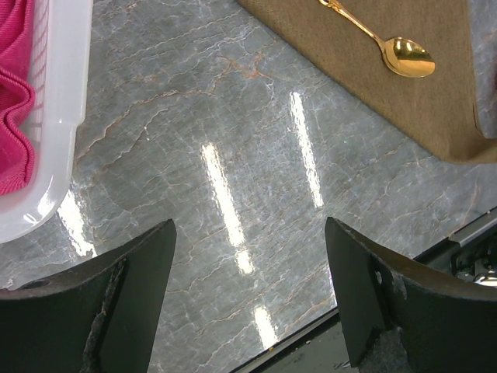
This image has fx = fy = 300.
**Question:** Along the gripper's pointing direction, would the pink cloth at (11, 178) lie beyond a 3.7 cm advance? (Y/N)
**Answer:** N.

**Question:** The spoon at (404, 56) sideways from the fingers: how far? Measure in centimetres. Leave out the unit. Use signs: + is left.
**Answer:** -18.4

**Question:** Along the gripper's pointing direction, would the white plastic basket at (63, 21) lie beyond a 20 cm advance? (Y/N)
**Answer:** N.

**Question:** Please report the left/right offset of the napkin at (432, 108) from the gripper. Measure in centimetres. Leave out the unit. Use signs: + is left.
**Answer:** -24.6

**Question:** To center the gripper on the white plastic basket at (63, 21), go left or right?
**Answer:** left

**Question:** Quick one: lateral offset from the jaws to the pink cloth at (11, 178)? Measure in centimetres. Leave out the unit. Positive means left.
**Answer:** 12.3

**Question:** what's the forward distance to the spoon at (404, 56) from the fingertips along the gripper's axis
Measure in centimetres. Leave out the unit.
**Answer:** 26.8

